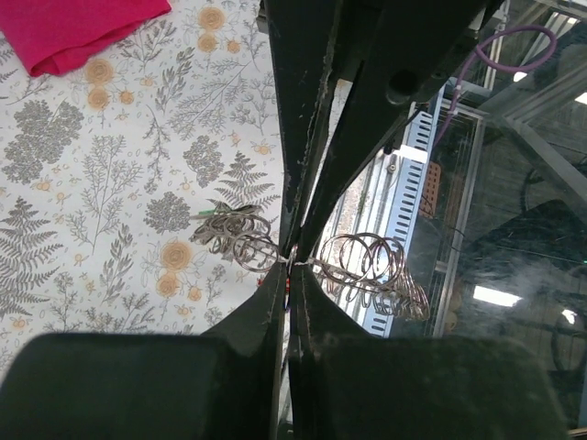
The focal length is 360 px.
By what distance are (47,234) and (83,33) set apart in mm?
282

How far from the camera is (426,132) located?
1.801 feet

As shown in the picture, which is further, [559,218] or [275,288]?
[559,218]

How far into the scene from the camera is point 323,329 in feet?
0.258

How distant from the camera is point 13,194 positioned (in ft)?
1.555

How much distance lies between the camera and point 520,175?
1.835 ft

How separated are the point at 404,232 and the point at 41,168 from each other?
51.7 cm

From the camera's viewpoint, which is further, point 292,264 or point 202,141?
point 202,141

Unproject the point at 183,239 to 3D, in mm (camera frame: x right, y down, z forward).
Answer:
(-154, 20, 490)

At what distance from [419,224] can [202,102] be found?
36.6 cm

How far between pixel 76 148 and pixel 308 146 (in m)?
0.496

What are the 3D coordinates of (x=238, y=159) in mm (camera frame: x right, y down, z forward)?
(-82, -93, 512)

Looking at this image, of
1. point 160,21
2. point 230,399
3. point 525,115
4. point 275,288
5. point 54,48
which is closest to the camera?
point 230,399

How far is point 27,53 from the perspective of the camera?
0.479 meters

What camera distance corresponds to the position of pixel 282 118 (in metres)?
0.106

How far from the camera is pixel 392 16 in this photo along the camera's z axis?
79 millimetres

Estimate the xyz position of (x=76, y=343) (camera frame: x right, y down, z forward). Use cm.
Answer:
(-2.1, 1.1, 3.3)

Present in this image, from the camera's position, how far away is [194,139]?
50.9 cm

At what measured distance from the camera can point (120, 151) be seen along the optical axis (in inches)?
19.51

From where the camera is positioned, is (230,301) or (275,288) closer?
(275,288)

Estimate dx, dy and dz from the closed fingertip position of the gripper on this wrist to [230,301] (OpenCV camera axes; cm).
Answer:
(-8.5, 8.5, 33.7)

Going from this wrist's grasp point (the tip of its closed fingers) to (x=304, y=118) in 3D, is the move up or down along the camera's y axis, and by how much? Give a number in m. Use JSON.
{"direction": "up", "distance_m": 0.050}

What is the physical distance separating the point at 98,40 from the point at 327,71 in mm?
546

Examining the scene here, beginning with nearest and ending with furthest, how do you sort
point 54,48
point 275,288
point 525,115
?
1. point 275,288
2. point 54,48
3. point 525,115

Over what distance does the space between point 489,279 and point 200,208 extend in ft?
1.432

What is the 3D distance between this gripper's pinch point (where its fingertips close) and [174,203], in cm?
38.5

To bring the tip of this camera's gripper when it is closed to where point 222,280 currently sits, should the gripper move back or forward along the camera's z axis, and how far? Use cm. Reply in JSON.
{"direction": "forward", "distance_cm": 33.9}
